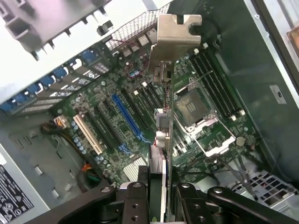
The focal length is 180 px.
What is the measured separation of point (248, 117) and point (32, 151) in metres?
0.387

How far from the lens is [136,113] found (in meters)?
0.350

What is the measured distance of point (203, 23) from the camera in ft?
1.064

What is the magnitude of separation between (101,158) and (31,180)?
0.478 ft

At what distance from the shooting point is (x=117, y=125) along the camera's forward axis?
36.1cm

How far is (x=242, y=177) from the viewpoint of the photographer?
15.64 inches

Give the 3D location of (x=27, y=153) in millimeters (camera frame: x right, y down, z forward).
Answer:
(-161, 52, 242)

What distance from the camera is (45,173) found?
25.0cm

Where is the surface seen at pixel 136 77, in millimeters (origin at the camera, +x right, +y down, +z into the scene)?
(-25, -70, 353)

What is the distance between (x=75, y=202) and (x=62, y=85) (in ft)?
0.703

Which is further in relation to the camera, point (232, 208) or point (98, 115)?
point (98, 115)

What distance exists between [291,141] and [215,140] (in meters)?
0.127

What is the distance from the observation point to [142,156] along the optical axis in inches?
14.49

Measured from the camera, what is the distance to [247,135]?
0.376 metres

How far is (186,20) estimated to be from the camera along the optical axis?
0.330ft

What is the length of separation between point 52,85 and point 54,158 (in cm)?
12.0

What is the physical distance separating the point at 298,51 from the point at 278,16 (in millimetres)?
86

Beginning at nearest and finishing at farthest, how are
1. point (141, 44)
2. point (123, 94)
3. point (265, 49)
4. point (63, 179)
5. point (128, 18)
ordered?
point (128, 18) → point (265, 49) → point (63, 179) → point (141, 44) → point (123, 94)

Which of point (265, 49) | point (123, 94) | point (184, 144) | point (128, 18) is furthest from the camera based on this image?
point (184, 144)

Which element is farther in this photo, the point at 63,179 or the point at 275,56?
the point at 63,179

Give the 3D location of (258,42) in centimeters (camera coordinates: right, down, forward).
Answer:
(13.4, -8.8, 22.3)

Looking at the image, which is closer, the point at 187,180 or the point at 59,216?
the point at 59,216

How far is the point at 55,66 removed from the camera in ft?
0.655
